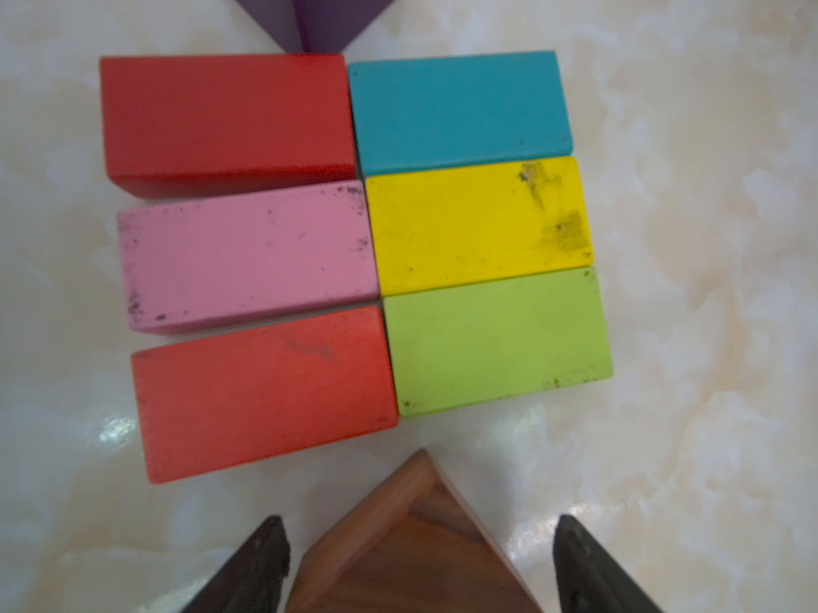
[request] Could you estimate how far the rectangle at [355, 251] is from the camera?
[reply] The depth is 9.6 centimetres.
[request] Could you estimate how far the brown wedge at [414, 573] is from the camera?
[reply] The depth is 8.2 centimetres.
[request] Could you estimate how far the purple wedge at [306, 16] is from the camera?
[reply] The depth is 9.5 centimetres.
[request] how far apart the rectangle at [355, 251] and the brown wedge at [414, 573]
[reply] roughly 7.0 centimetres
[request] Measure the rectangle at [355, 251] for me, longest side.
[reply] Roughly 5.9 centimetres at its longest.
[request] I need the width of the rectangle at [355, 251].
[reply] roughly 2.9 centimetres
